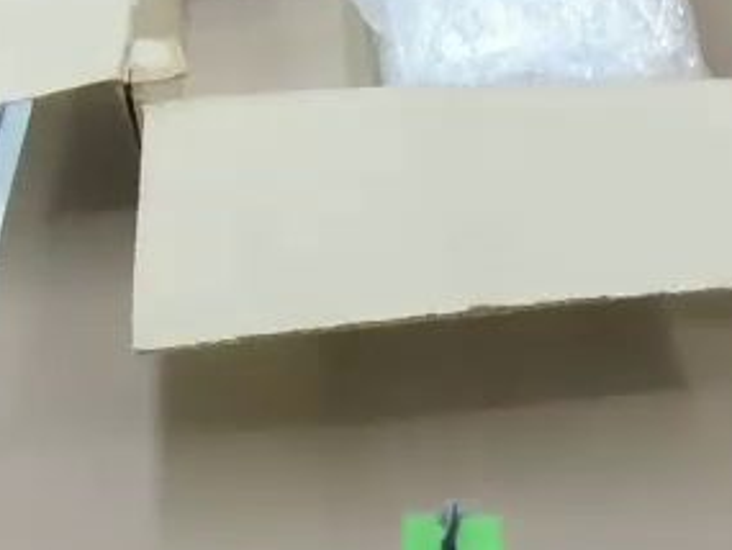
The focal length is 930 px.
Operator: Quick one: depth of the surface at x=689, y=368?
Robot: 0.417m
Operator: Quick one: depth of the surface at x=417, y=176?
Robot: 0.349m
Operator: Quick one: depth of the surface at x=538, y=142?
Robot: 0.364m
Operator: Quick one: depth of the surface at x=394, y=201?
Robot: 0.340m
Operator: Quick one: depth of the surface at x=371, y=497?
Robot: 0.371m
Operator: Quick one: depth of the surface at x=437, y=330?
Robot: 0.428m
